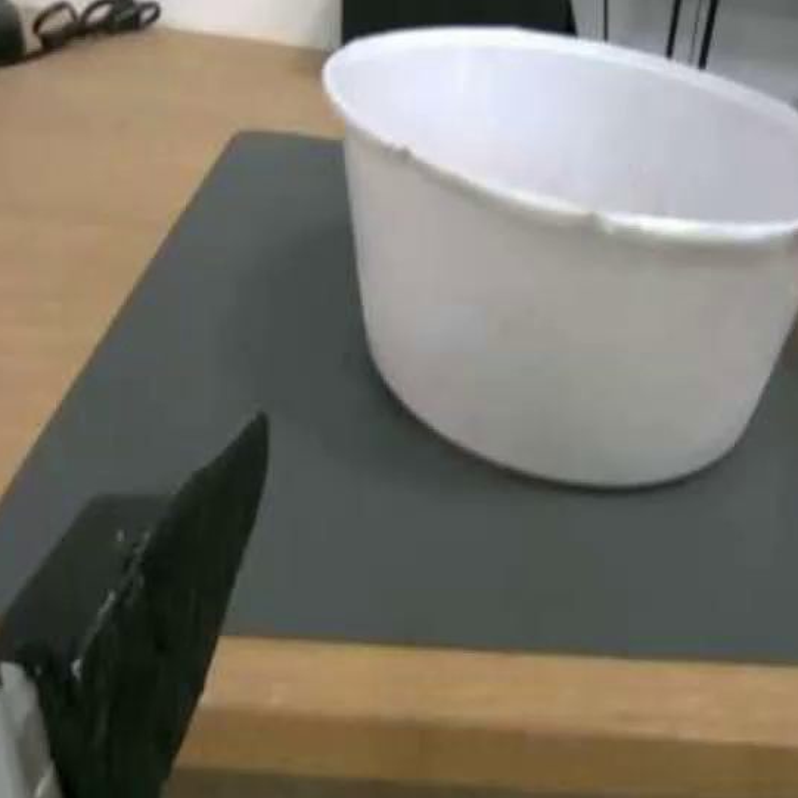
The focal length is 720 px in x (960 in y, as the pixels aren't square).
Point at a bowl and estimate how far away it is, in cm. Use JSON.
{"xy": [605, 266], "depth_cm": 23.1}
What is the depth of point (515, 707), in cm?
21.5
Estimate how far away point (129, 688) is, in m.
0.084
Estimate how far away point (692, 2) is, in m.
2.705
